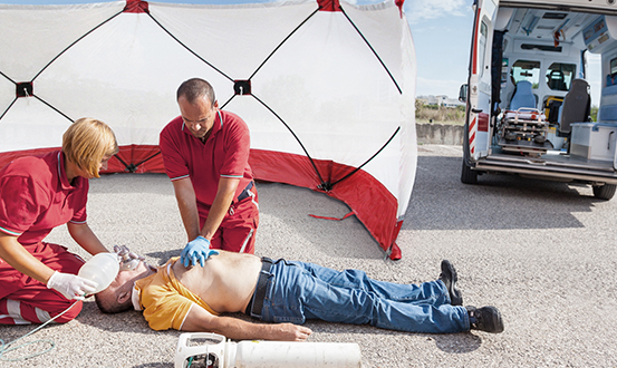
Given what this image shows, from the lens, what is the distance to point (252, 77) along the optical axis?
666 centimetres

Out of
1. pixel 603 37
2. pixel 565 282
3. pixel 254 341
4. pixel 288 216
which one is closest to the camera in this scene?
pixel 254 341

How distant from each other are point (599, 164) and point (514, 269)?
10.9 ft

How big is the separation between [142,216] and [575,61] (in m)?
8.69

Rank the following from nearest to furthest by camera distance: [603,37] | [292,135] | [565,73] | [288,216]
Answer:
[288,216] < [292,135] < [603,37] < [565,73]

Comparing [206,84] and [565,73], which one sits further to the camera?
[565,73]

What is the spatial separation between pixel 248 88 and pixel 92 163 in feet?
14.6

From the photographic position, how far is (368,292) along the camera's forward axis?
2.87 meters

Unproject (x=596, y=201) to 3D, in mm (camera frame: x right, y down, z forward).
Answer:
(3930, 230, 6873)

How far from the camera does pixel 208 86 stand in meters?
2.94

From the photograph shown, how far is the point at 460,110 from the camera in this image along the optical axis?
21.6 meters

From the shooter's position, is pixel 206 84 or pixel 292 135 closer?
pixel 206 84

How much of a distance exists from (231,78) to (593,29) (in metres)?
6.13

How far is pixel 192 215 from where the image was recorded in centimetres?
321

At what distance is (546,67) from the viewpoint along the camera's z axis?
9784 millimetres

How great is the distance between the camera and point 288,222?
16.8 feet

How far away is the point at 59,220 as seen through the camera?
8.50 feet

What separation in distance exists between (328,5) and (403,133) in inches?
104

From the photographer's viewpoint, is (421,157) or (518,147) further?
(421,157)

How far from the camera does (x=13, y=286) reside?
260 cm

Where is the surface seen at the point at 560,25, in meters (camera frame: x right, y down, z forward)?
(4.46, -2.83, 8.74)

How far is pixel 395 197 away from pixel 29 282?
3102 millimetres

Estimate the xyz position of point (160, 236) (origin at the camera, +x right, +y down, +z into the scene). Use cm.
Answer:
(-142, 50, 453)
